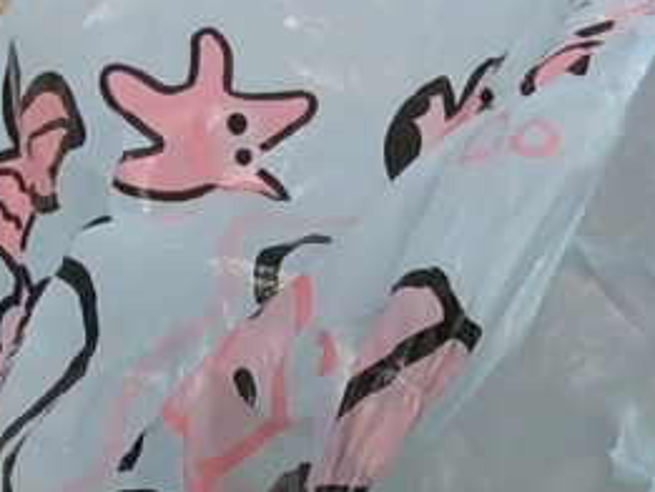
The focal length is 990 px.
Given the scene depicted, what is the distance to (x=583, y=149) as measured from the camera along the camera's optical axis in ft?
0.444

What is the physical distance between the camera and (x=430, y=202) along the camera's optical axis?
0.143 m

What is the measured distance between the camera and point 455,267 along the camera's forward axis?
0.427 feet

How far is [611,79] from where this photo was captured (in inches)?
5.54

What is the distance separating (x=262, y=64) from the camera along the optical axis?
24.8cm

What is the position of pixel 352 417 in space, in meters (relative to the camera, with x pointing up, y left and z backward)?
(-0.022, -0.003, -0.124)

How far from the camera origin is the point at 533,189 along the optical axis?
0.134 metres

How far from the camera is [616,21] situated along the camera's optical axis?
5.99 inches

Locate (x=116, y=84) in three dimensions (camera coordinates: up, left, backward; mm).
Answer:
(39, 51, -249)

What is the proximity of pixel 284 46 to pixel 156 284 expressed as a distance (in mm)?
72

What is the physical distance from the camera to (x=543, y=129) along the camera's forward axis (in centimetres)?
13.8

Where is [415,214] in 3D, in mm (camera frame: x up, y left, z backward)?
(4, -13, -146)

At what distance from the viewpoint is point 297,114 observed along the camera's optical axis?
24.0 centimetres
